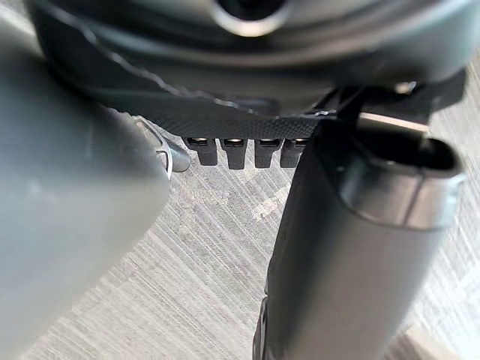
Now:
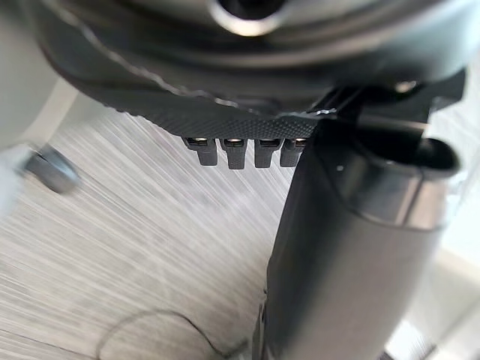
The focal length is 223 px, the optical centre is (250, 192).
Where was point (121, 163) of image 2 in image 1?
[217, 289]
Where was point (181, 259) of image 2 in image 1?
out of view
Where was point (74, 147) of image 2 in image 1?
[187, 277]
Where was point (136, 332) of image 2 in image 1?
out of view
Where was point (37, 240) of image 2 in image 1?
[147, 347]
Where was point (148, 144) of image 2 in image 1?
[240, 273]
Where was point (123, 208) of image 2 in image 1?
[212, 325]
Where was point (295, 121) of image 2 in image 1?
on the gripper
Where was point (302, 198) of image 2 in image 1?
on the gripper
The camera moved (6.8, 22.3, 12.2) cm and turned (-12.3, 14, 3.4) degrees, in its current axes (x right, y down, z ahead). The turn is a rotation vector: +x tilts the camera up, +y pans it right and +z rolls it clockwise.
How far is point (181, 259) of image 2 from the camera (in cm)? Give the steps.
Match in image 1: out of view, so can't triangulate
Depth by eye: about 73.3 cm
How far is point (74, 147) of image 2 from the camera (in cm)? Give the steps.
Match in image 1: (187, 277)
Lens distortion: small
Corrected for the turn = (187, 277) rotated by (12.3, -14, -3.4) degrees = (133, 236)
Shift in y = 236 - 147 = 89 px
Pixels from centre = 236 - 192 = 44 px
Depth = (focal length * move down - pixels from centre * move ahead) / shift = (223 * 22.3 - 44 * 12.2) / 89 = (4972.9 - 536.8) / 89 = 4436.1 / 89 = 49.8 cm
